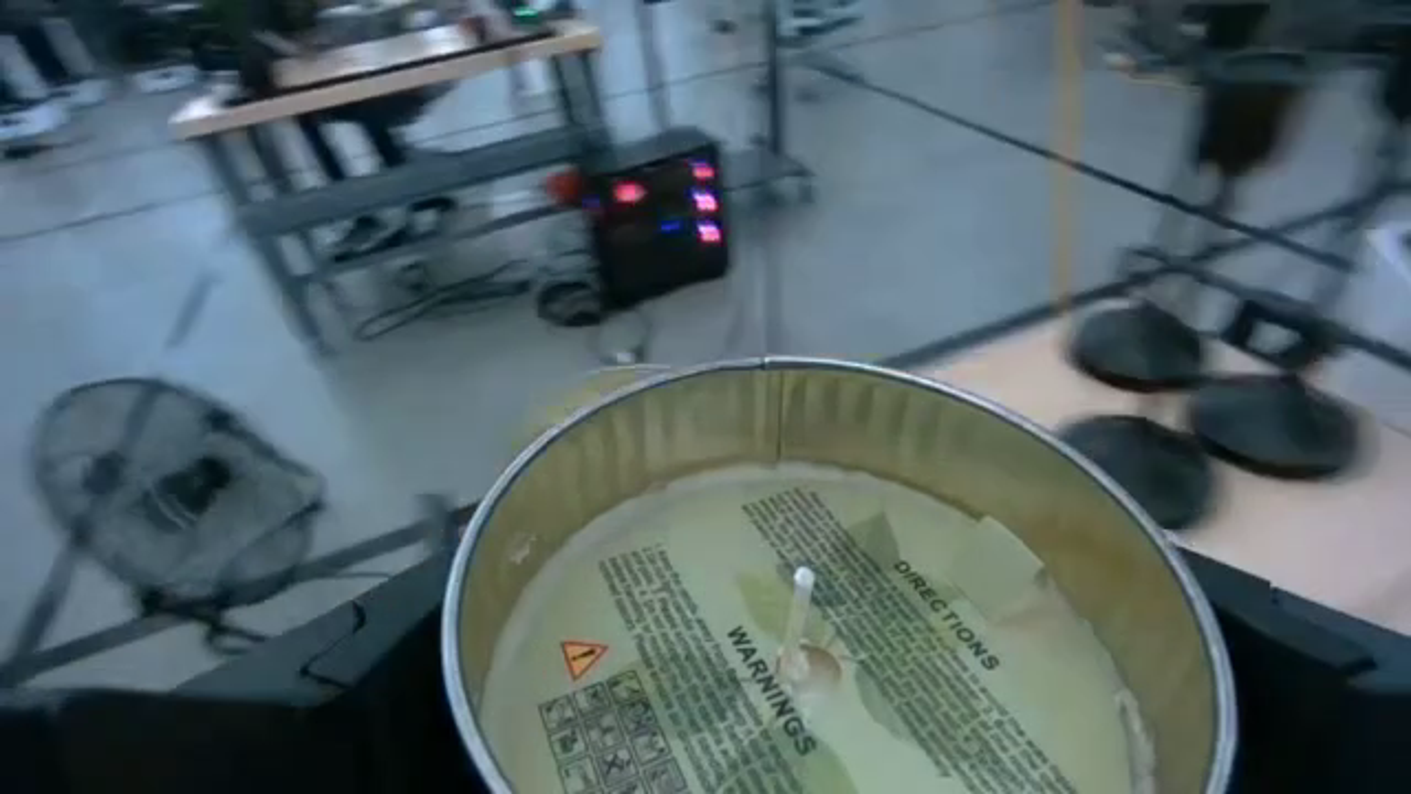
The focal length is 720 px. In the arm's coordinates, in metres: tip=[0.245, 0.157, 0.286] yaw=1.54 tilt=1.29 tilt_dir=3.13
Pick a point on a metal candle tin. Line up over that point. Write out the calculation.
Metal candle tin: pixel (838, 596)
Spot straight below the gripper: (776, 529)
Error right in the image: about 0.007 m
Error up in the image: about -0.013 m
Image right, in the arm's axes = (cos(yaw), sin(yaw)) = (cos(1.54), sin(1.54)) = (0.031, 1.000)
Image up, in the arm's axes = (-sin(yaw), cos(yaw)) = (-1.000, 0.031)
Move = error right * image right + error up * image up = 0.007 * (0.031, 1.000) + (-0.013) * (-1.000, 0.031) = (0.013, 0.007) m
Goal = tip + move = (0.245, 0.157) + (0.013, 0.007) = (0.258, 0.164) m
Distance to move = sqrt(0.013^2 + 0.007^2) = 0.015 m
Lined up before the move (within 0.02 m)? 0.015 < 0.02, so yes
